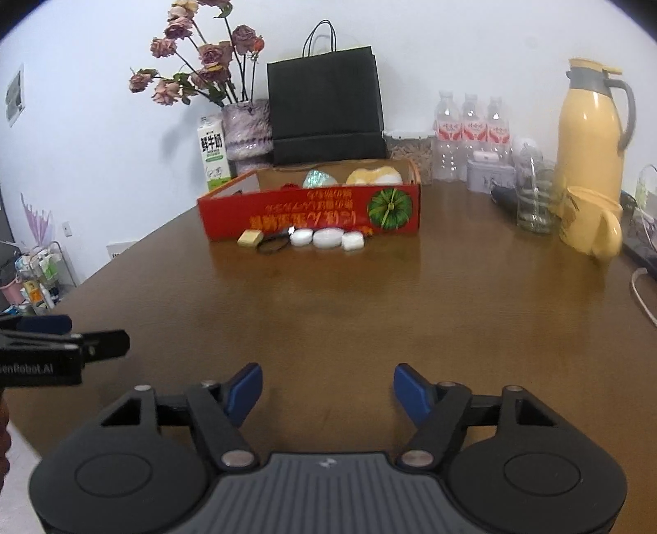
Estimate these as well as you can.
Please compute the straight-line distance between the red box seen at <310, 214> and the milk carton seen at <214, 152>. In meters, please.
0.493 m

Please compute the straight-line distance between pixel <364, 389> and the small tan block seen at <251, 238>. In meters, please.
0.292 m

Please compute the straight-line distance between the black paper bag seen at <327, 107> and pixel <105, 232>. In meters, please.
1.163 m

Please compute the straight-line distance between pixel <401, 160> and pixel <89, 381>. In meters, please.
0.598 m

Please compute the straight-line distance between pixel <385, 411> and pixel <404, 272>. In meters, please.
0.174 m

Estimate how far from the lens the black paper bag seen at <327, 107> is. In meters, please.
0.580 m

